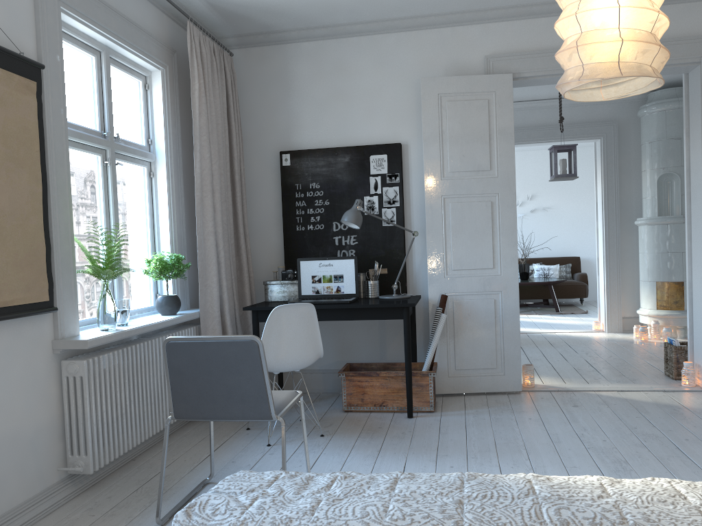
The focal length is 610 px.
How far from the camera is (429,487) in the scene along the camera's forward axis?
4.20 feet

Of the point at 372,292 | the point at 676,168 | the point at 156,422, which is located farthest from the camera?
the point at 676,168

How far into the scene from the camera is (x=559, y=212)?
11.2 m

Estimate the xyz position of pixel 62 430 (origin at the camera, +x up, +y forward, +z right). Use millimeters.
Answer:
(-745, 2893, -1372)

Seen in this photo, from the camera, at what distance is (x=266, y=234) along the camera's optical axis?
15.9ft

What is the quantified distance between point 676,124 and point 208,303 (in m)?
5.42

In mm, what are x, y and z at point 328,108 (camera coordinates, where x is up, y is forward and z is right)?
(1287, 4720, -173)

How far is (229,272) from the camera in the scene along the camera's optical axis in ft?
14.2

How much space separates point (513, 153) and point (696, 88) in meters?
1.36

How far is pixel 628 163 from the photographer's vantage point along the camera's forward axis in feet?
23.6

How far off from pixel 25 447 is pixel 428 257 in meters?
2.84

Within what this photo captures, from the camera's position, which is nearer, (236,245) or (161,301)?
(161,301)

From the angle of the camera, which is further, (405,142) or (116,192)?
(405,142)

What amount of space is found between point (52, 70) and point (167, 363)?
154cm

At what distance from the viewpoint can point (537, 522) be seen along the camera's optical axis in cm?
111

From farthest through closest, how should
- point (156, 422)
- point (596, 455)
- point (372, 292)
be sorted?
point (372, 292) → point (156, 422) → point (596, 455)

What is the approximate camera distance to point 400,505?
1.20 m

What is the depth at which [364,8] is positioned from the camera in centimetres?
430

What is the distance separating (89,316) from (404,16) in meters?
3.03

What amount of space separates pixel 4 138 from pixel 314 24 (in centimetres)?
269

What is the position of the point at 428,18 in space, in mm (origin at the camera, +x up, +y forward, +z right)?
(1886, 4473, 568)

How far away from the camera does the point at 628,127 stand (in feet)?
23.6
